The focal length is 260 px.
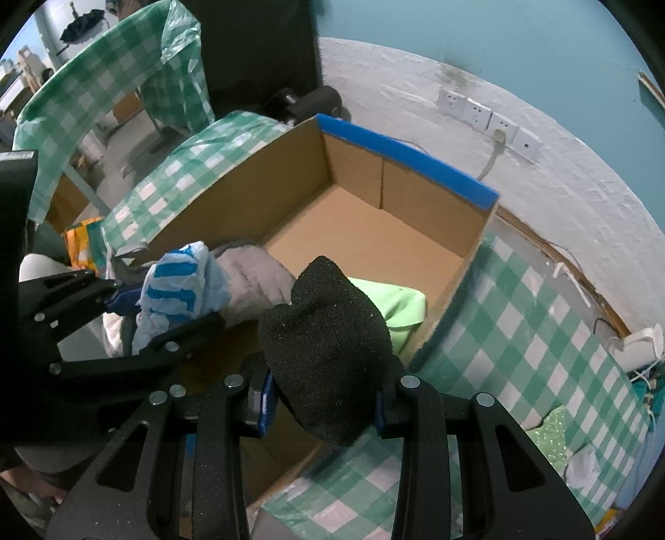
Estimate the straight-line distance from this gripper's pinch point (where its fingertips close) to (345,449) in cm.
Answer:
14.0

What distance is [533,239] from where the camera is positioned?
0.646 metres

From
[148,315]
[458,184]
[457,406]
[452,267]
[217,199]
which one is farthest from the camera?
[452,267]

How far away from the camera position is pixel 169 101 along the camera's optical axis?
0.459 metres

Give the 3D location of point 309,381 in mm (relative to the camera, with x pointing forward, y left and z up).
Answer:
(76, 4, -36)

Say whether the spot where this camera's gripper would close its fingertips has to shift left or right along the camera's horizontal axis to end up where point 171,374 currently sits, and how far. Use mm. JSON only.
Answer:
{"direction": "left", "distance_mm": 68}

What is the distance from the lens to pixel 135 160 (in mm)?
1139

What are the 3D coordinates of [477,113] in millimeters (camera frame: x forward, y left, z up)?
(530, -442, 444)

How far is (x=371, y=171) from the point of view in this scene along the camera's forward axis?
27.5 centimetres

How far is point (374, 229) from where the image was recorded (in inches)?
12.05

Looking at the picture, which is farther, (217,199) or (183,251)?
(217,199)

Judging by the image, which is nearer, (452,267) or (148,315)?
(148,315)

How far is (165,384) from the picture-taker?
8.8 cm

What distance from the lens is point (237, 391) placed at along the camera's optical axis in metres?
0.072

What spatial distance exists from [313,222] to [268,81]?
27.97 inches

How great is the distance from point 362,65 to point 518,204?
2.295ft

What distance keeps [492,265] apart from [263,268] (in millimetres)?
256

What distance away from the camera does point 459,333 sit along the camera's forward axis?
224 millimetres

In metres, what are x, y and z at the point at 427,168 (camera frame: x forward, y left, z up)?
(0.212, -0.098, 0.094)

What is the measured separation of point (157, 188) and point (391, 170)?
41.8 cm

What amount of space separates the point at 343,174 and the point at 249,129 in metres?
0.247

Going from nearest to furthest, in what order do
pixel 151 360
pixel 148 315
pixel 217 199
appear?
1. pixel 151 360
2. pixel 148 315
3. pixel 217 199

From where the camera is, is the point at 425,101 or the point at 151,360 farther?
the point at 425,101

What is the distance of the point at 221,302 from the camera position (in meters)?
0.144

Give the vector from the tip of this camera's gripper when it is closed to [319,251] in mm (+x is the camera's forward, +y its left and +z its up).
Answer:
(174, 5, 58)

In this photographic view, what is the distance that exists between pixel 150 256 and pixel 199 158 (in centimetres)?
30.1

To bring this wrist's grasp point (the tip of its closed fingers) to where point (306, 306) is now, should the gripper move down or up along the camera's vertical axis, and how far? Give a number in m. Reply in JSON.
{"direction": "up", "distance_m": 0.024}
